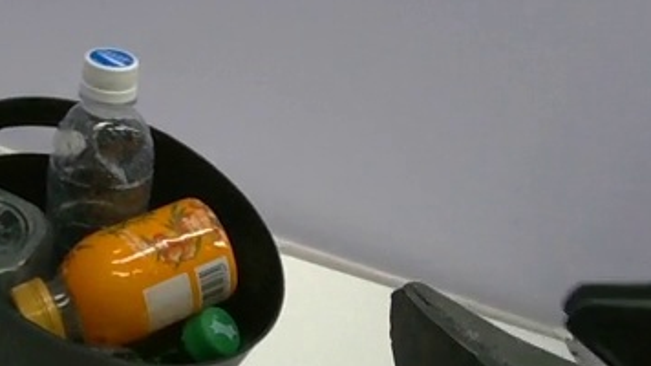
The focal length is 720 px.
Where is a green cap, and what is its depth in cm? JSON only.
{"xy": [209, 333], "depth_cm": 38.2}
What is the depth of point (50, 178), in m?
0.417
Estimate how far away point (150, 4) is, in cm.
71.0
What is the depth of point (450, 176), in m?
0.887
